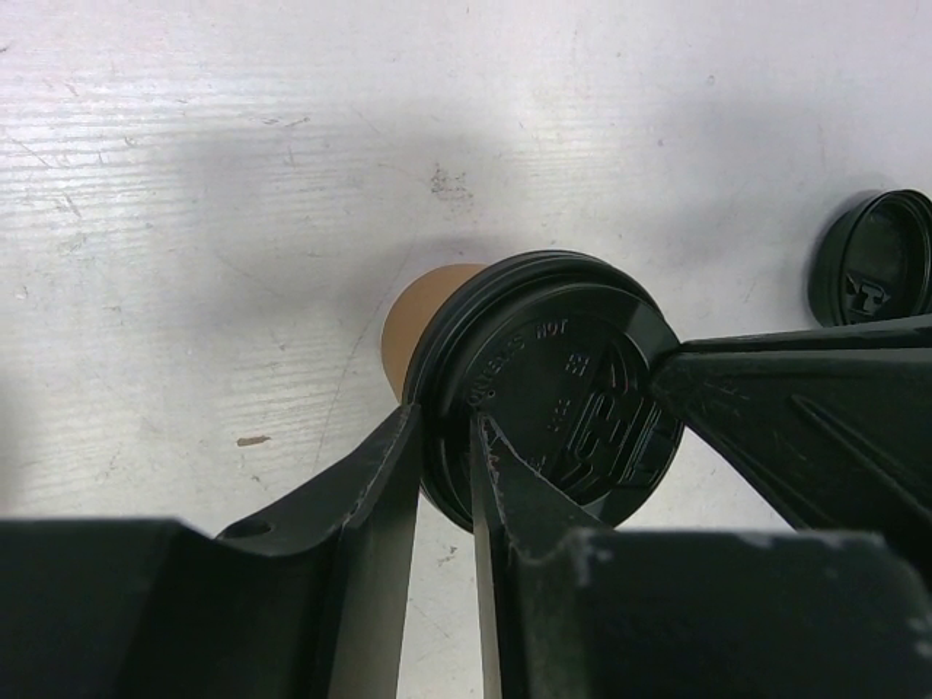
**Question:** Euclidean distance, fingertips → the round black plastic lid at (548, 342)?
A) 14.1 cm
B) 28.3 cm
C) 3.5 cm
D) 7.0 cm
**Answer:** C

